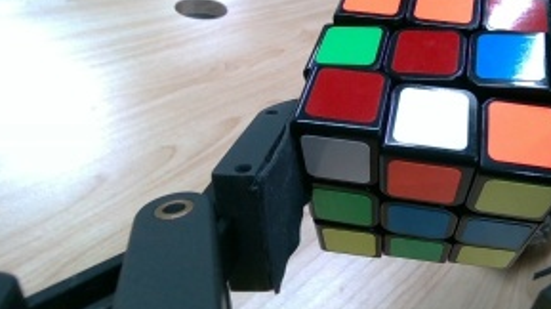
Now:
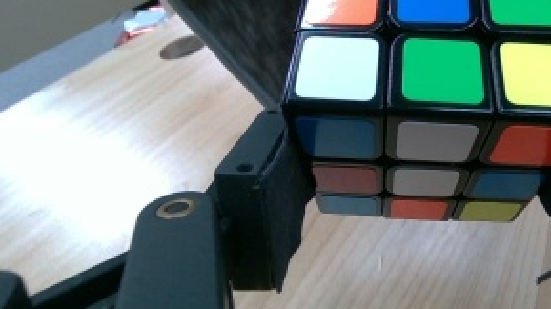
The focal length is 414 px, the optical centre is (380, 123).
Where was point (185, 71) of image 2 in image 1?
[197, 34]
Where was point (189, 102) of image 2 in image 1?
[194, 67]
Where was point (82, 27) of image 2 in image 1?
out of view
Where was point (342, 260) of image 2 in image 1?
[309, 279]
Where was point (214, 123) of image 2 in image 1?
[215, 98]
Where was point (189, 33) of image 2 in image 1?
out of view
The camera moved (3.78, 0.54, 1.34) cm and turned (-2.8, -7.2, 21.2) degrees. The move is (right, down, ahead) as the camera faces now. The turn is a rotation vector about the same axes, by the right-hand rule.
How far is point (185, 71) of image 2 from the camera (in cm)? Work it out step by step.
Match in image 1: (197, 34)
Lens distortion: small
With the camera's turn undone = (197, 34) rotated by (2.8, 7.2, -21.2) degrees = (232, 78)
Disparity in x = 232 − 185 = 47 px
Pixels from centre = 232 − 380 = -148 px
Depth = (focal length × move right − pixels from centre × move ahead) ÷ disparity = (414 × 3.78 − (-148) × 1.34) ÷ 47 = (1564.92 − (-198.32)) ÷ 47 = 1763.24 ÷ 47 = 37.5 cm
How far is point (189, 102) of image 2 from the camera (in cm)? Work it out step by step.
Match in image 1: (194, 67)
Lens distortion: small
With the camera's turn undone = (194, 67) rotated by (2.8, 7.2, -21.2) degrees = (241, 109)
Disparity in x = 241 − 189 = 52 px
Pixels from centre = 241 − 380 = -139 px
Depth = (focal length × move right − pixels from centre × move ahead) ÷ disparity = (414 × 3.78 − (-139) × 1.34) ÷ 52 = (1564.92 − (-186.26)) ÷ 52 = 1751.18 ÷ 52 = 33.7 cm
